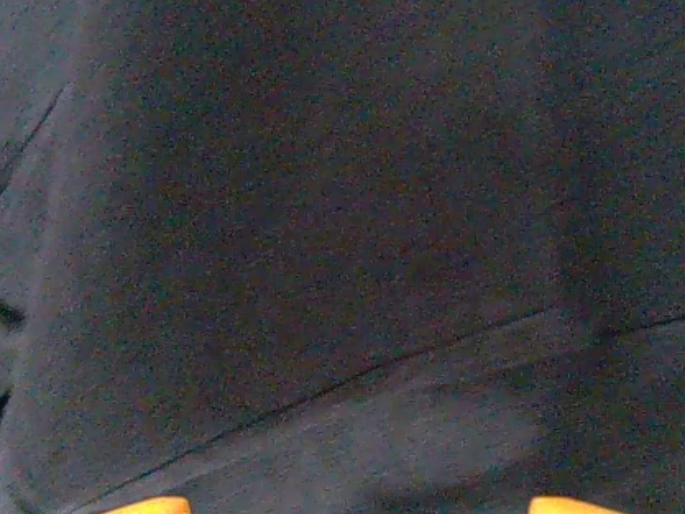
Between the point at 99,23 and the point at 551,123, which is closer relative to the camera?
the point at 551,123

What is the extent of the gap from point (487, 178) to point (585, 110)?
0.019 m

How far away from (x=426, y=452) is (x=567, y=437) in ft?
0.086

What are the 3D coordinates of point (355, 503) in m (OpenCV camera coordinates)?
(0.003, 0.049, 0.126)

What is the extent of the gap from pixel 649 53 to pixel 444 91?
0.109 ft

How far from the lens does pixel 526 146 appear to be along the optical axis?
0.110m

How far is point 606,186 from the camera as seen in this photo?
107 millimetres

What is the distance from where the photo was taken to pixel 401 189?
11.7 centimetres

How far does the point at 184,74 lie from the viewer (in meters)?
0.126

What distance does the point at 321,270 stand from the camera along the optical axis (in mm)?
124

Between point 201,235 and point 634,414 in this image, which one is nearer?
point 634,414

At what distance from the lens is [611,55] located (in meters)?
0.105

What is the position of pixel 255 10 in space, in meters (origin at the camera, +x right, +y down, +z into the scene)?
(-0.016, -0.045, 0.122)

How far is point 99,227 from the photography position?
13.2cm

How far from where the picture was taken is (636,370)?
0.356 feet

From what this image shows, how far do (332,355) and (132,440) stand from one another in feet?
0.164

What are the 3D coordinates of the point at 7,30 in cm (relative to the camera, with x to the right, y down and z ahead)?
(-7.1, -4.8, 13.9)

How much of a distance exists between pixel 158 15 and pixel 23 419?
0.091 meters

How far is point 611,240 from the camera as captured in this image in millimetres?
107

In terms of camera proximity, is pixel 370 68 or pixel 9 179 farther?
pixel 9 179

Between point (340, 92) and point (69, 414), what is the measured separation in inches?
3.51
